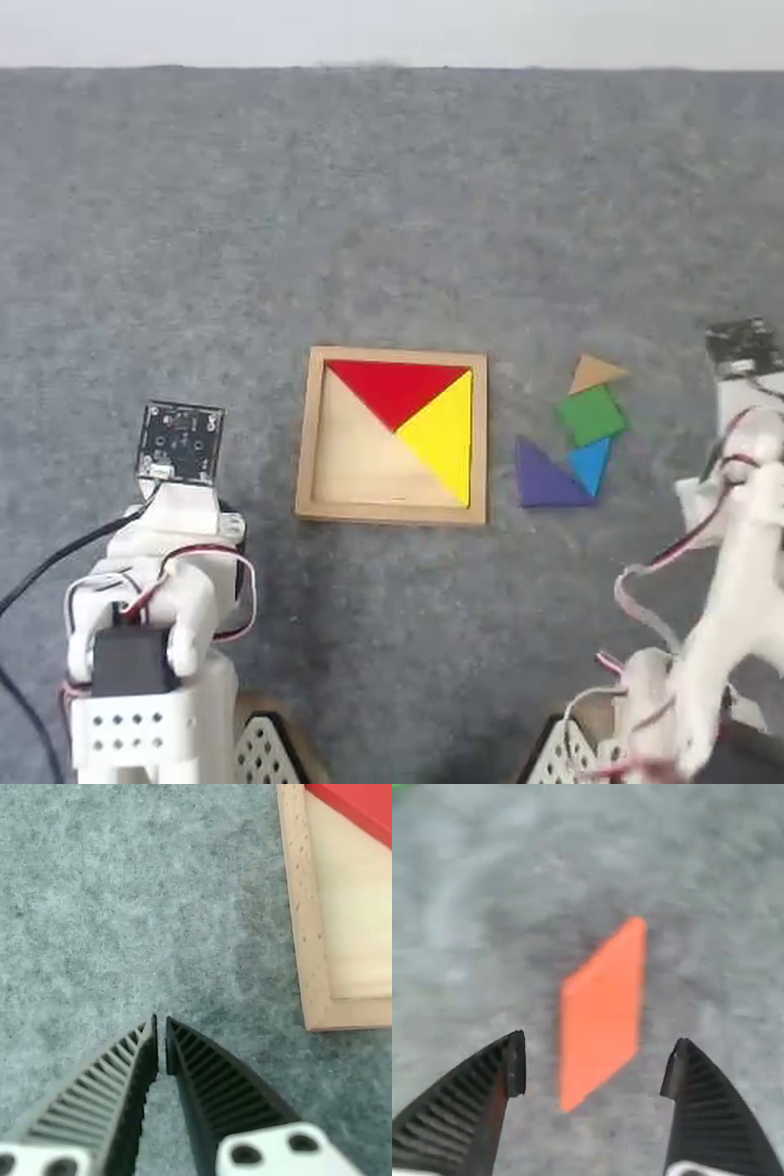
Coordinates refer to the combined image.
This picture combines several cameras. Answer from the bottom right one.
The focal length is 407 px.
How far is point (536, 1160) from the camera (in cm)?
16.7
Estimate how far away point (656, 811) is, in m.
0.133
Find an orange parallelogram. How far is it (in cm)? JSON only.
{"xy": [602, 1012], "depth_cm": 14.6}
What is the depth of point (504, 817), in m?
0.130
